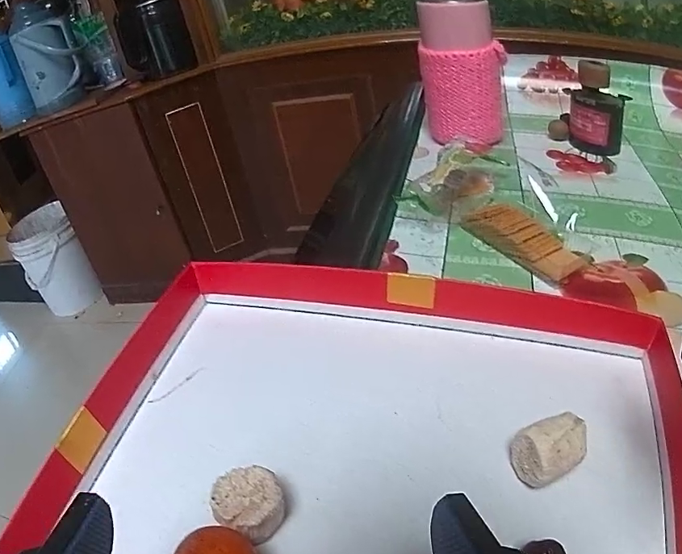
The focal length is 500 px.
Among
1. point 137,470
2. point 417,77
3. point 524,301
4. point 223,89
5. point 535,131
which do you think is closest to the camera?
point 137,470

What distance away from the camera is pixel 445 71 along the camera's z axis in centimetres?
42.3

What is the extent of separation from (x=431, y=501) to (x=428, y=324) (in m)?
0.101

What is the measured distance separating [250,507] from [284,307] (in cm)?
13.2

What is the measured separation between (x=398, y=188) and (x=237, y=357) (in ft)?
0.721

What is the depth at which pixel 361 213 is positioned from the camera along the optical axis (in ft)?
1.234

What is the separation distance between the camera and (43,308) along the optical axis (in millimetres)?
1752

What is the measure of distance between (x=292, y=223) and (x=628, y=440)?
4.652 feet

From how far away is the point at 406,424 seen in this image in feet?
0.684

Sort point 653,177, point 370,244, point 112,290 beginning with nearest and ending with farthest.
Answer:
point 370,244
point 653,177
point 112,290

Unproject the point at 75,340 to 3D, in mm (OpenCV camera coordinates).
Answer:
(-913, 197, 1538)

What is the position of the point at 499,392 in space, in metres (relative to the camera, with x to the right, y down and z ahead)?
(0.074, 0.051, 0.219)

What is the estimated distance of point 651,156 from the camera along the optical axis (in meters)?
0.437

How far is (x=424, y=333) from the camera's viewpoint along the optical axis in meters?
0.253

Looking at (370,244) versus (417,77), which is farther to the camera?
(417,77)

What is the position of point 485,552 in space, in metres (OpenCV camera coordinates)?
(0.029, 0.051, 0.082)

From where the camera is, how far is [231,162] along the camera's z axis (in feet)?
4.722

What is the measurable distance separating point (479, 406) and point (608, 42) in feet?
4.021

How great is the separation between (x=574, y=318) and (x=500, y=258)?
0.312ft

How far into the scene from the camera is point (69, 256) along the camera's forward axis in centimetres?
157.2

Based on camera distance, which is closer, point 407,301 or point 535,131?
point 407,301

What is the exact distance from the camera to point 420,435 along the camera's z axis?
0.665 ft

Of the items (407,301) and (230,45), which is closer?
(407,301)
